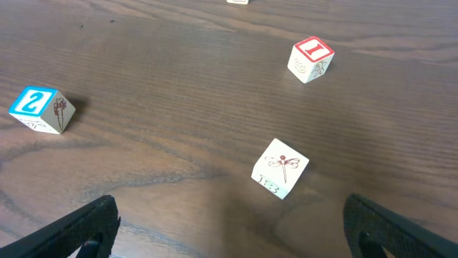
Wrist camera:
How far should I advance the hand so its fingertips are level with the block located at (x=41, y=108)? Roughly 11.0 cm.
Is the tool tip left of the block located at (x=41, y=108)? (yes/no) No.
